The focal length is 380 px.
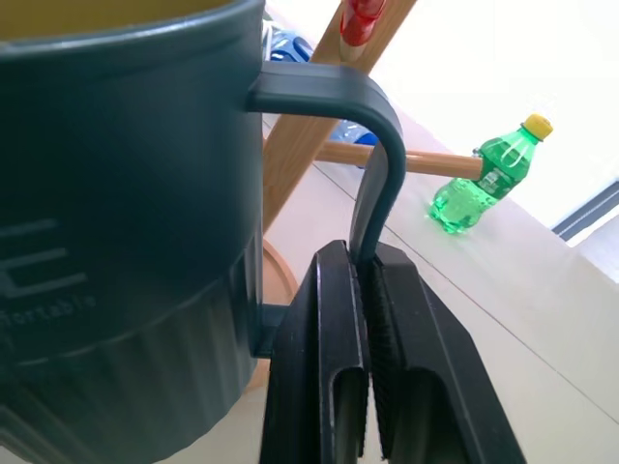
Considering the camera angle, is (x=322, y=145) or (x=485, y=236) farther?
(x=485, y=236)

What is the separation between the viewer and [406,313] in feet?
0.218

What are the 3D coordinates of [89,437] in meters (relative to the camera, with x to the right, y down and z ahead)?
(-0.048, 0.046, 0.085)

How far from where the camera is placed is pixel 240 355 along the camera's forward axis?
101mm

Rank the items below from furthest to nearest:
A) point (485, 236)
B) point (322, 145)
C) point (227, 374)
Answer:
point (485, 236) > point (322, 145) > point (227, 374)

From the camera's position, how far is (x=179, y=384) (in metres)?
0.088

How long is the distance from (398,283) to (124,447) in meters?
0.079

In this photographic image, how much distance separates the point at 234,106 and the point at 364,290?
44 millimetres

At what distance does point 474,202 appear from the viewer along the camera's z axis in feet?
1.421

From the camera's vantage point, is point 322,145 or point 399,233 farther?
point 399,233

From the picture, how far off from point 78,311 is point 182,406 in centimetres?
4.4

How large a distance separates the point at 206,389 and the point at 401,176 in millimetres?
71

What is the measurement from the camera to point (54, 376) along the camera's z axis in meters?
0.069

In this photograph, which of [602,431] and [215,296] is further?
[602,431]

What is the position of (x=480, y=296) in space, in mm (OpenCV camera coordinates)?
(184, 68, 399)

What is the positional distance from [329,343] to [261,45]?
0.168 ft

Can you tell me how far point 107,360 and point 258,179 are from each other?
0.045 meters

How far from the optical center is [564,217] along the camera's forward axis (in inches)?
35.35

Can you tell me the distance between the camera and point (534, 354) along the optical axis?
1.217 feet

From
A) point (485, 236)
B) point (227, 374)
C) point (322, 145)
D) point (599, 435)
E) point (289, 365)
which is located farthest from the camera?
point (485, 236)

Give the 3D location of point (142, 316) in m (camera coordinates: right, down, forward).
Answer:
(-0.030, 0.016, 0.070)

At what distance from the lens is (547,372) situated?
14.18 inches

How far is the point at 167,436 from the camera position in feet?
0.328
